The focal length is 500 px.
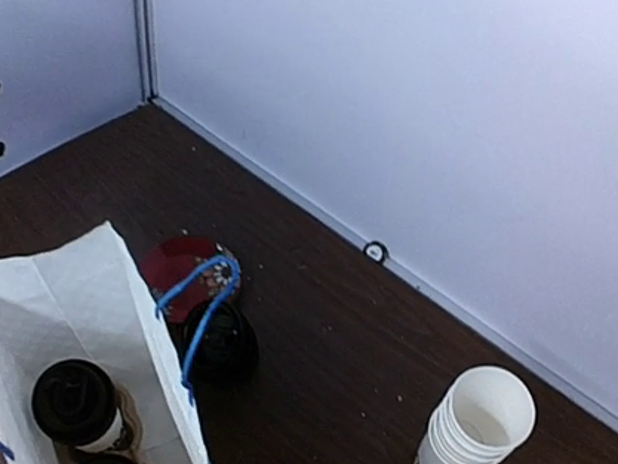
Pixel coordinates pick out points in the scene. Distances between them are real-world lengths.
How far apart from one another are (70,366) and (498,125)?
1.762 ft

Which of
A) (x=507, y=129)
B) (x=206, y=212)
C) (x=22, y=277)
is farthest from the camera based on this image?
(x=206, y=212)

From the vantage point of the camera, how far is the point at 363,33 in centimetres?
62.3

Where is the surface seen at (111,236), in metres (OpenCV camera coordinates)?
(-0.165, 0.004, 0.400)

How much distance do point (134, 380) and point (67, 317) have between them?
0.521 feet

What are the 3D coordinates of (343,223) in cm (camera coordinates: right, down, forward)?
(5.7, -1.5, 83.6)

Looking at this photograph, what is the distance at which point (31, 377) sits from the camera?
1.524 feet

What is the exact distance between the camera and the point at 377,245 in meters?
0.805

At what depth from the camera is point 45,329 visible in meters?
0.441

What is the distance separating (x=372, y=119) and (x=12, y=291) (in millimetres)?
503

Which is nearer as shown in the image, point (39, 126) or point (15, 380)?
point (15, 380)

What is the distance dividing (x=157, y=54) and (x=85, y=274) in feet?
2.360

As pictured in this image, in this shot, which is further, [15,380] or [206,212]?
[206,212]

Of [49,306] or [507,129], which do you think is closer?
[49,306]

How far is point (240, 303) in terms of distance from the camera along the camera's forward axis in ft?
2.294

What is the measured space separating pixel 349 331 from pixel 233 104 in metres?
0.465

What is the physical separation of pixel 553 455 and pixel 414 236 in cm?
37.8

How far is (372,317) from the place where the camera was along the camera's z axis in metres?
0.702

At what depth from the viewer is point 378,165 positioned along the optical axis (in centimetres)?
72.0

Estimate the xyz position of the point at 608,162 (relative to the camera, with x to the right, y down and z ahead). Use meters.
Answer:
(0.323, -0.076, 0.474)

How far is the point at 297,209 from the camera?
33.09 inches

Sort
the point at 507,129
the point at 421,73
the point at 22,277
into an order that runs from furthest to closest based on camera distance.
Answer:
the point at 421,73 > the point at 507,129 > the point at 22,277

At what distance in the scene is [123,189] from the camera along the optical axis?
0.836 metres
